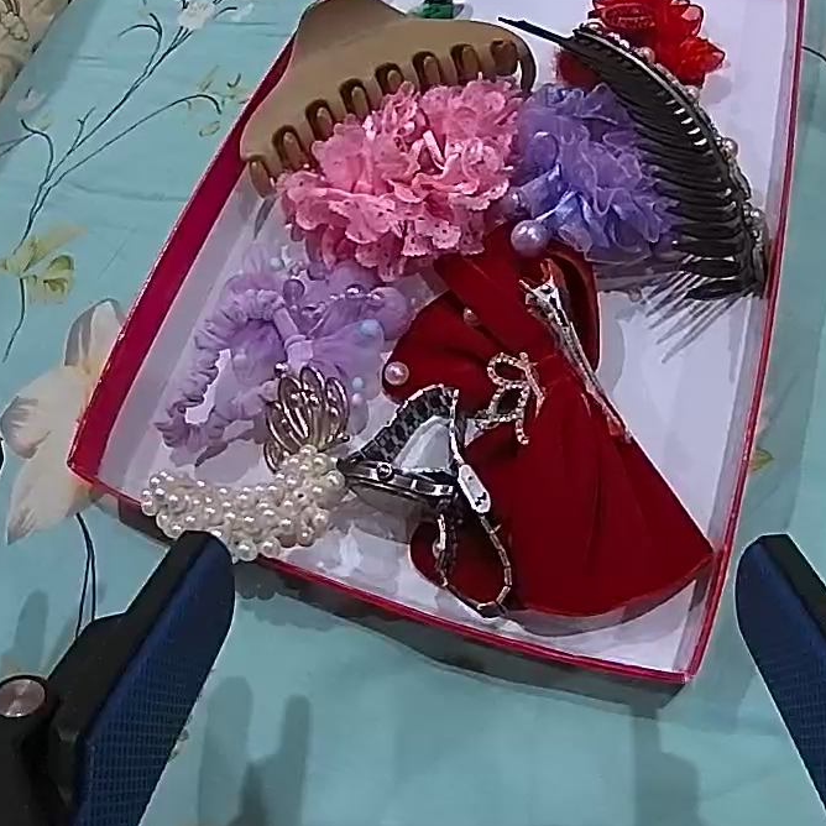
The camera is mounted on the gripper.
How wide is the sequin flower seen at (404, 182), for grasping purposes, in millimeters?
77 mm wide.
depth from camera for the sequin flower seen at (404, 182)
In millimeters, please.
Somewhere near 242 mm.
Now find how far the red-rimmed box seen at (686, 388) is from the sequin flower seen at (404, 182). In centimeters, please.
Best guess: 11.0 cm.
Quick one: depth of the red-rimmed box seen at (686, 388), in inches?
Its depth is about 8.7 in.
